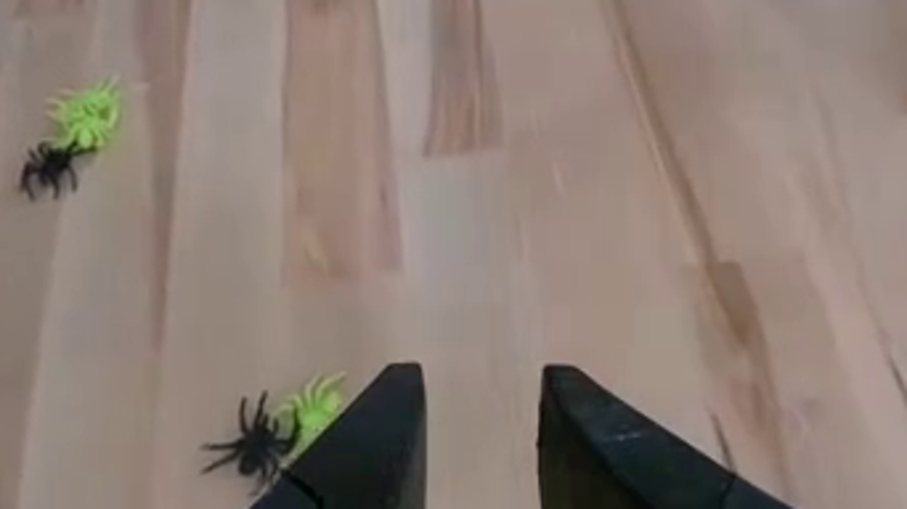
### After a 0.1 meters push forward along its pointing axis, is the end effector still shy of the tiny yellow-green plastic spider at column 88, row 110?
Yes

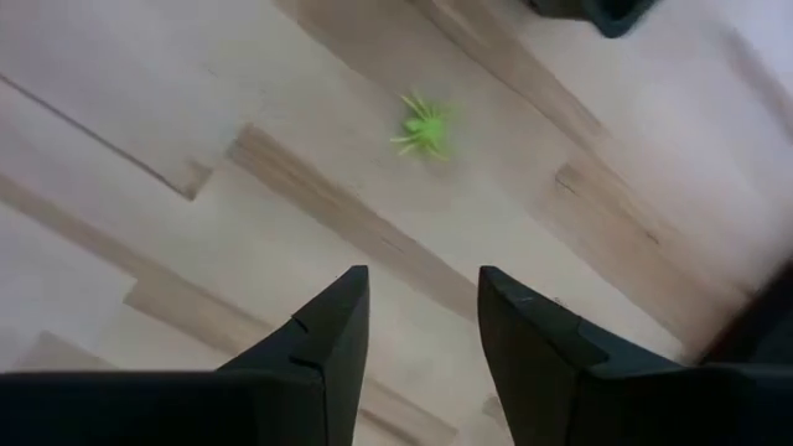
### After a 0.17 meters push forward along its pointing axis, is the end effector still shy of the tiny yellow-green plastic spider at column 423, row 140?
No

